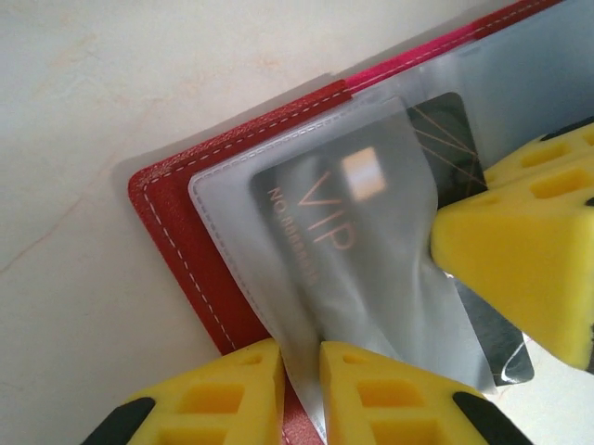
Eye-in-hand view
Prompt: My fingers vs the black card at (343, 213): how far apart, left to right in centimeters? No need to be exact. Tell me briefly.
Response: For the black card at (343, 213): 1 centimeter to the right.

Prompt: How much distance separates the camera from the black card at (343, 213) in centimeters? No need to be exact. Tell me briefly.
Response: 9 centimeters.

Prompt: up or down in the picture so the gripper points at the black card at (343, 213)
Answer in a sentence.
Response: Go up to aim at the black card at (343, 213).

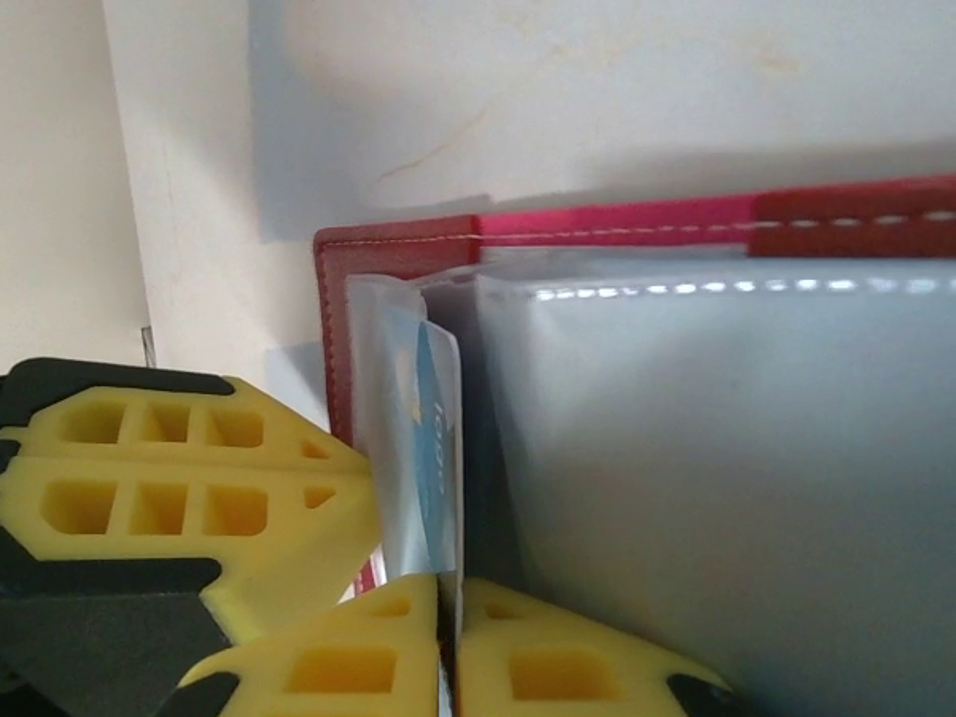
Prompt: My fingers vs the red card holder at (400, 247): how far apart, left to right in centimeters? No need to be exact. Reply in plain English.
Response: For the red card holder at (400, 247): 1 centimeter to the left.

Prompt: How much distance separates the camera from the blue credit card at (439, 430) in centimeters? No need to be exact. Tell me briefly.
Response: 8 centimeters.

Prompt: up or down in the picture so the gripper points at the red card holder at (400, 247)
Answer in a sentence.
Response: Go up to aim at the red card holder at (400, 247).

